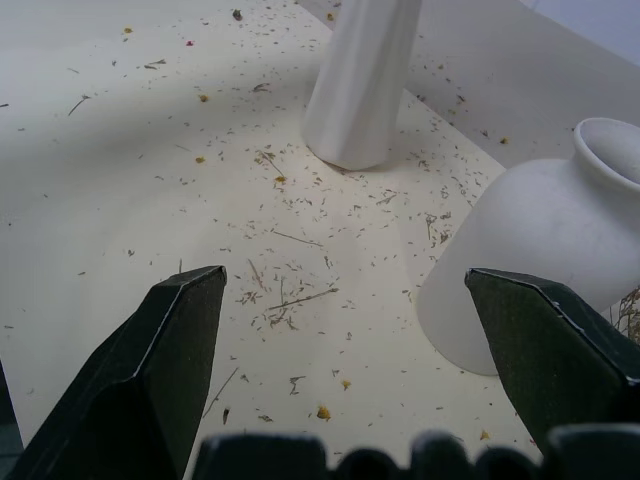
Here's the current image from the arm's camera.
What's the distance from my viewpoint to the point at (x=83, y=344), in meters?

around 0.205 meters

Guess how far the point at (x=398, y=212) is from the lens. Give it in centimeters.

around 30.3 centimeters

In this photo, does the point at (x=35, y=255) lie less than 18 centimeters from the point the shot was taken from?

no

